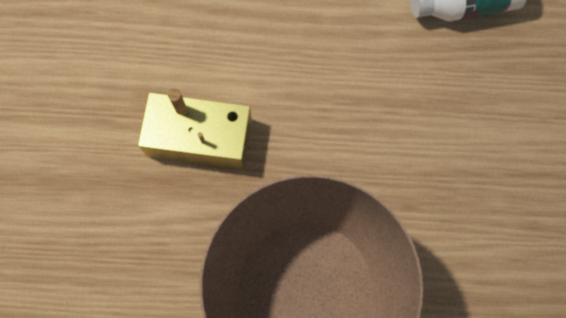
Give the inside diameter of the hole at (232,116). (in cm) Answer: 1.0
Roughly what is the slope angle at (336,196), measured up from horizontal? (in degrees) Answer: 81
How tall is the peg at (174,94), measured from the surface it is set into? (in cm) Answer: 3.6
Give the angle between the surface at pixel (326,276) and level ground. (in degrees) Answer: 0
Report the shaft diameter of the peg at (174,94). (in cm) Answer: 1.1
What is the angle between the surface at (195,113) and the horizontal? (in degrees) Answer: 0
